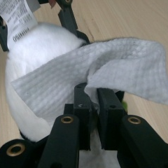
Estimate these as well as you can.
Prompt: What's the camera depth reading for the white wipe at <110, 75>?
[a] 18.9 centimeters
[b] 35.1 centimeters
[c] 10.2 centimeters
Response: c

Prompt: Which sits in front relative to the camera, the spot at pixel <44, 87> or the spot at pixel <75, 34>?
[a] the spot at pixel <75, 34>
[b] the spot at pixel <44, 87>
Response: b

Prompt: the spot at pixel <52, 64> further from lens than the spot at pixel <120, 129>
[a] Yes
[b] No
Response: a

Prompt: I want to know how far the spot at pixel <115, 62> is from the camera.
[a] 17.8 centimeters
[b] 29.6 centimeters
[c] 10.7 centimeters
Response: c

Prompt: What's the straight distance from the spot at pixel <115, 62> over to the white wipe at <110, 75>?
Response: 1.1 centimeters

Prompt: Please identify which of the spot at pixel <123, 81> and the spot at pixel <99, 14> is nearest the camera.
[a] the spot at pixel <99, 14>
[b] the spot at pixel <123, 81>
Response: b

